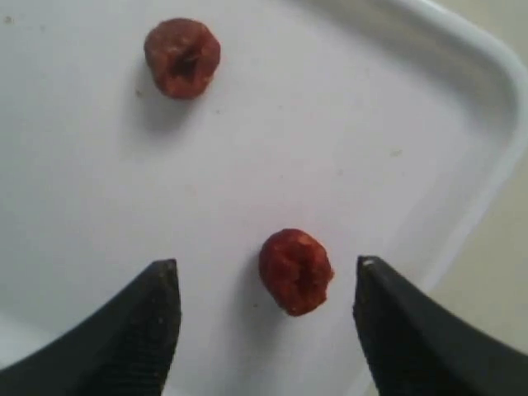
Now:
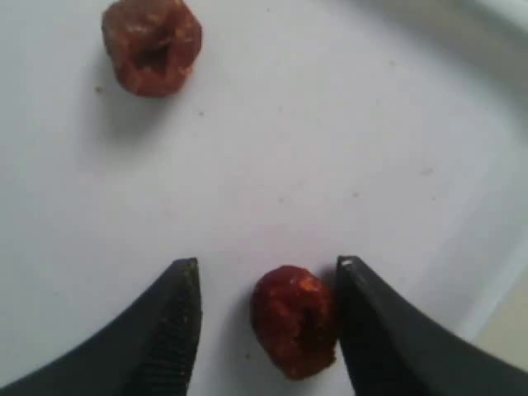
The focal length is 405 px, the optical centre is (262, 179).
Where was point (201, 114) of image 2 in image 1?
[219, 111]
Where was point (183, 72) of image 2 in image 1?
[206, 80]
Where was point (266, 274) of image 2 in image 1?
[271, 236]
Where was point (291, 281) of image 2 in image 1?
[291, 239]
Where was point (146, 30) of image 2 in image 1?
[180, 49]
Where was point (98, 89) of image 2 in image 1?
[138, 93]
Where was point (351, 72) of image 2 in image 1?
[335, 76]
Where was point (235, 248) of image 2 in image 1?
[246, 217]
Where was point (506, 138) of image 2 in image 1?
[459, 126]
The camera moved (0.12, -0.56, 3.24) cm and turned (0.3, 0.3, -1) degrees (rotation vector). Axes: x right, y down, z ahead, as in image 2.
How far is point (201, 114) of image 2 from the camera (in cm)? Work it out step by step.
In image 1: (219, 111)
Lens distortion: small
Corrected for the turn = (219, 111) rotated by (-0.3, -0.3, 1) degrees = (218, 112)
Shift in x = 218 - 201 = 17 px
Pixels from centre = 218 - 262 = -44 px
Depth = (focal length * move right - pixels from centre * move ahead) / shift = (405 * 0.12 - (-44) * 3.24) / 17 = (48.6 - (-142.56)) / 17 = 191.16 / 17 = 11.2 cm
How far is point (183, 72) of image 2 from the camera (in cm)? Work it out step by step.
In image 1: (206, 80)
Lens distortion: small
Corrected for the turn = (206, 80) rotated by (-0.3, -0.3, 1) degrees = (206, 81)
Shift in x = 206 - 183 = 23 px
Pixels from centre = 206 - 262 = -56 px
Depth = (focal length * move right - pixels from centre * move ahead) / shift = (405 * 0.12 - (-56) * 3.24) / 23 = (48.6 - (-181.44)) / 23 = 230.04 / 23 = 10.0 cm
